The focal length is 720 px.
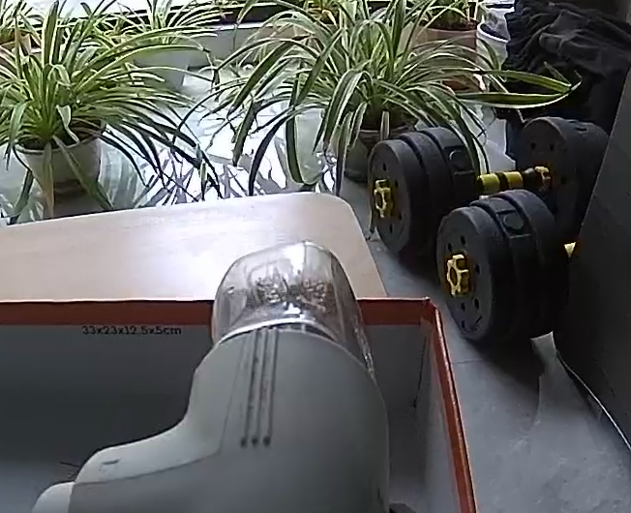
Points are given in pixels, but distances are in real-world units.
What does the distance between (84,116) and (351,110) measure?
41.4cm

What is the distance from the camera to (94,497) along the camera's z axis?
0.100 meters

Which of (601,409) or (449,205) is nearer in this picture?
(601,409)

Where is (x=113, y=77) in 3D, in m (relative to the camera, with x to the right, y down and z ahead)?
(-0.326, -0.305, 1.153)

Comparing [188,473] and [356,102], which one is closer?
[188,473]

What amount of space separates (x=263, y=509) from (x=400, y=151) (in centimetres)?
90.7

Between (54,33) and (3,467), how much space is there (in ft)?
3.179

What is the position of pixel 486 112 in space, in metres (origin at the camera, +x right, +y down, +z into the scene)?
(0.292, -0.244, 1.186)

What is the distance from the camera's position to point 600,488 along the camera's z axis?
0.699m

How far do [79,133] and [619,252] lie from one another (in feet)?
2.713

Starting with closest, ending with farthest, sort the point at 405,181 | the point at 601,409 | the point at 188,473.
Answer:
1. the point at 188,473
2. the point at 601,409
3. the point at 405,181

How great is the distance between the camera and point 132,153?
1.162 metres

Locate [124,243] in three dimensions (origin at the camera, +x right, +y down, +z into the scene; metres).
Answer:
(-0.104, -0.008, 0.389)

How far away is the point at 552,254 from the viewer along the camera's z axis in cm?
81.0

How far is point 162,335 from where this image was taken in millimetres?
265

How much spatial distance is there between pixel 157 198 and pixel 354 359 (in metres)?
1.038

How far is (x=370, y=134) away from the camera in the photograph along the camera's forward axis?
1070 millimetres

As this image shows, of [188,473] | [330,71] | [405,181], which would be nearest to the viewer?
[188,473]

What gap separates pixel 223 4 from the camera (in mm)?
1713

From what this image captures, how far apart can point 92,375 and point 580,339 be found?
0.676m

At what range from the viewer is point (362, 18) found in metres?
1.194

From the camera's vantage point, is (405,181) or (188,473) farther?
(405,181)

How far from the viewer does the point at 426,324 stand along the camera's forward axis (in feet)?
0.846
